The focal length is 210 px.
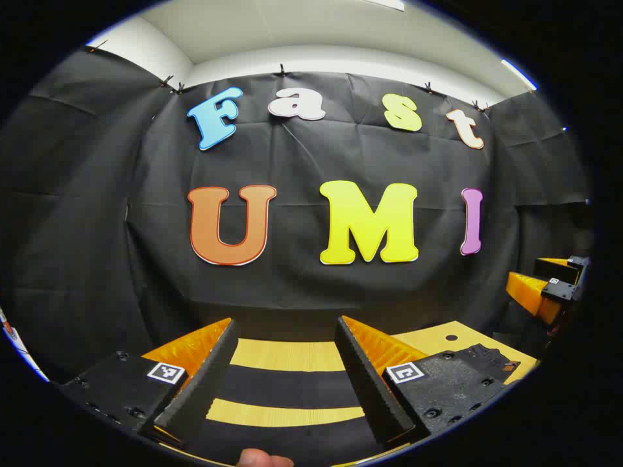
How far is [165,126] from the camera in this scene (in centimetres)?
69.8

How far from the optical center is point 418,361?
0.212 feet

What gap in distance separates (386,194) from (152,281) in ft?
3.31

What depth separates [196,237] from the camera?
0.68 m

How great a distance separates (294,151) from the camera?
75.8 cm

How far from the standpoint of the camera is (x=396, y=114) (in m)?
0.82

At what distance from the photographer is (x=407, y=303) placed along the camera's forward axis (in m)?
0.71

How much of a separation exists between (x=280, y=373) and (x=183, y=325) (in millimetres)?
480

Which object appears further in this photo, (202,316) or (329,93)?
(329,93)

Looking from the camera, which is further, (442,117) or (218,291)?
(442,117)

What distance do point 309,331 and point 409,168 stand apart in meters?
0.84

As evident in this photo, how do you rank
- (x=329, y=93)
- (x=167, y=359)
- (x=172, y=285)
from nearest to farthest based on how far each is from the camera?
1. (x=167, y=359)
2. (x=172, y=285)
3. (x=329, y=93)

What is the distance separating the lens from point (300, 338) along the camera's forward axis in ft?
2.24

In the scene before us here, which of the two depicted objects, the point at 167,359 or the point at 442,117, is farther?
the point at 442,117

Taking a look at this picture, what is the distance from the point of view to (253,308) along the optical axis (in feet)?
2.20

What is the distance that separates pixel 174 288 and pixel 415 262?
93.6 cm

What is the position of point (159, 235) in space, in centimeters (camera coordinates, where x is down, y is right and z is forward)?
(0.7, -58.6, 65.3)

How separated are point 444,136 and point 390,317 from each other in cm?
103.5

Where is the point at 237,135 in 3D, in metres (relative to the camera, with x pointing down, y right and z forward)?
(-0.470, -0.297, 0.739)

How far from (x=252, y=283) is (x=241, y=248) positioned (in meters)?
0.15

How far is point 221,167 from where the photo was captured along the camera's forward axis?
72.0cm

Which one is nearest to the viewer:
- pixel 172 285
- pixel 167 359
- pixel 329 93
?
pixel 167 359

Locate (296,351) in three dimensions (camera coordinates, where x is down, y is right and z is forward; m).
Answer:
(0.451, -0.042, 0.596)
